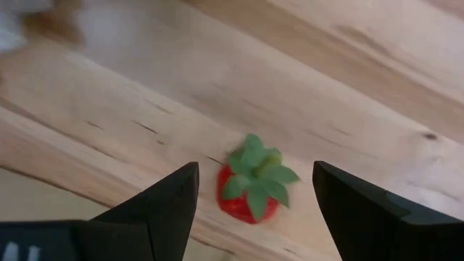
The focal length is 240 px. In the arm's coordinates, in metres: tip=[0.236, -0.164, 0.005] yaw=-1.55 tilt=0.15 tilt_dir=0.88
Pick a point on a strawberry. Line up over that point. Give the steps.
Strawberry: pixel (250, 184)
Where the gripper would land: (260, 155)
Offset right in the image ~ -0.005 m
Offset up in the image ~ -0.015 m
Image right, in the arm's axes = (cos(yaw), sin(yaw)) = (cos(-1.55), sin(-1.55)) = (0.021, -1.000)
Image up, in the arm's axes = (-sin(yaw), cos(yaw)) = (1.000, 0.021)
Move = offset right * image right + offset up * image up = -0.005 * (0.021, -1.000) + (-0.015) * (1.000, 0.021) = (-0.015, 0.005) m
Target = tip + move = (0.236, -0.164) + (-0.015, 0.005) = (0.221, -0.159) m
Distance to move = sqrt((-0.015)**2 + 0.005**2) = 0.016 m
Already lined up (within 0.02 m)? 0.016 < 0.02, so yes
